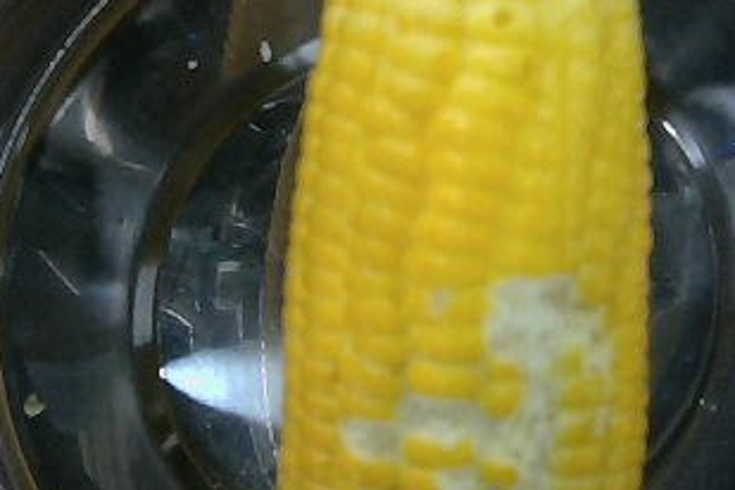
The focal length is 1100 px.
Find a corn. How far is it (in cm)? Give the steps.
Pixel: (465, 434)
Endpoints: (291, 234), (647, 244)
Size in pixels = √((647 - 291)² + (244 - 234)²) = 356 px
Physical size ≈ 4.7 cm
Distance = focal length · physical size / size in pixels = 1100 · 4.7 / 356 = 14.5 cm
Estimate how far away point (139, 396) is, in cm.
24.0
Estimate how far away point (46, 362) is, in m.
0.229
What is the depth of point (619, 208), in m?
0.139
